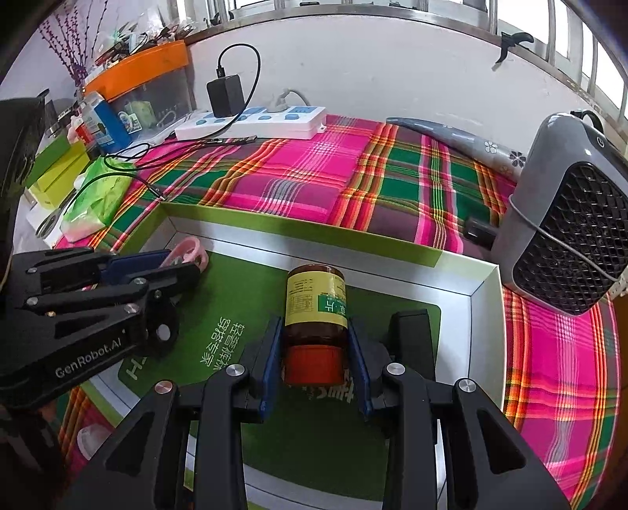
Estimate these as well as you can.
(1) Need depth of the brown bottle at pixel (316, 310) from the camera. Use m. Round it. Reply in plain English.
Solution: The camera is 0.10m from the brown bottle at pixel (316, 310).
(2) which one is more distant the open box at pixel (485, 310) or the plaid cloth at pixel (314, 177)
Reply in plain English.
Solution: The plaid cloth is the farther one.
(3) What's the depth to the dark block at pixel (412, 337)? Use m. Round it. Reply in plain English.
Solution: Looks like 0.10m.
